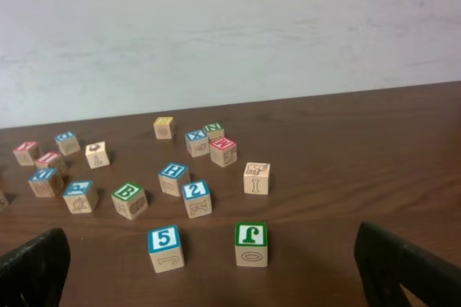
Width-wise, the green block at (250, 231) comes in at 1 in.
